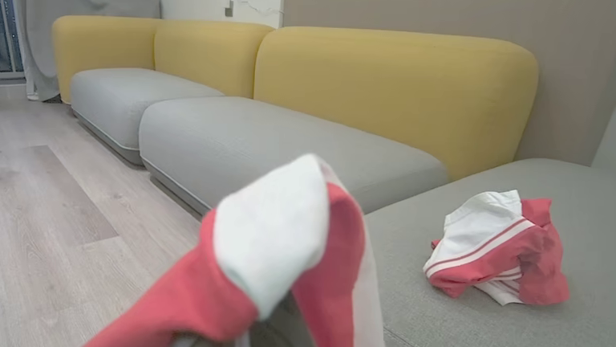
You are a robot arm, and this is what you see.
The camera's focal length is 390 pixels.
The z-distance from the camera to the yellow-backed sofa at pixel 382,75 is 1.42 meters.
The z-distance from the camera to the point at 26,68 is 2.87 meters.
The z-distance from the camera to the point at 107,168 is 1.75 meters.
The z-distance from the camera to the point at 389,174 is 1.05 meters.
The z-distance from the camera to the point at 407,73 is 1.35 meters.
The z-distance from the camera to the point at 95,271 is 1.04 meters.
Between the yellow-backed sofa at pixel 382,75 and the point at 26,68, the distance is 2.91 meters.
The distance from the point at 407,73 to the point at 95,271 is 1.14 meters.
